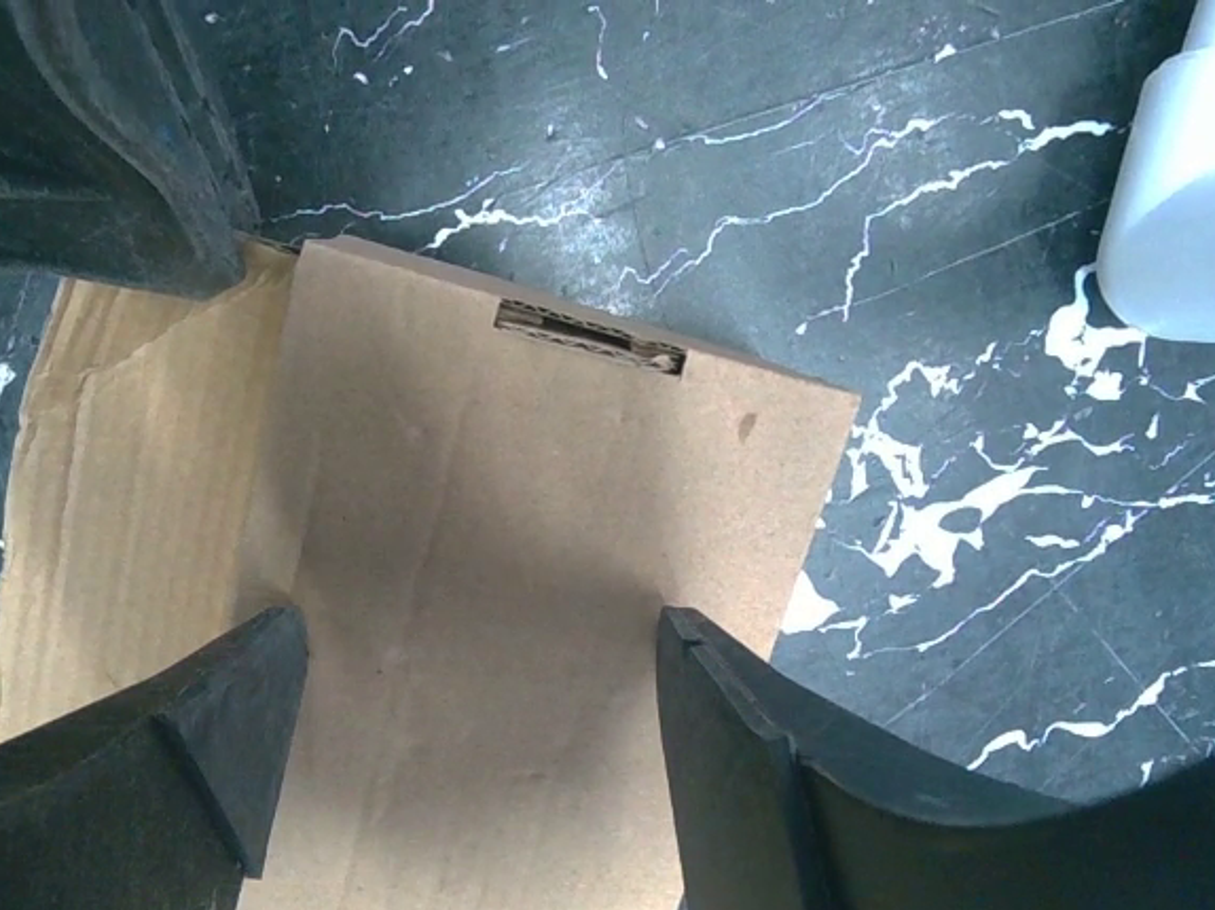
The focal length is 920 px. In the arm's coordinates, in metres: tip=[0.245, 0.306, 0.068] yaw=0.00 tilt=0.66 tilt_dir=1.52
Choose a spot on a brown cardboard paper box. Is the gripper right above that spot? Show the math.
Brown cardboard paper box: at (496, 475)
Where the gripper would land: (472, 623)
Gap right in the image ≈ 0.004 m
Gap up in the image ≈ 0.025 m
Image right, in the arm's axes = (cos(yaw), sin(yaw)) = (cos(0.00), sin(0.00)) = (1.000, 0.000)
Image up, in the arm's axes = (-sin(yaw), cos(yaw)) = (0.000, 1.000)
Move = gap right × image right + gap up × image up = 0.004 × (1.000, 0.000) + 0.025 × (0.000, 1.000) = (0.004, 0.025) m
New position = tip + move = (0.245, 0.306) + (0.004, 0.025) = (0.249, 0.331) m
Length of the move = √(0.004² + 0.025²) = 0.025 m
Lined up (within 0.02 m)? 0.025 ≥ 0.02, so no
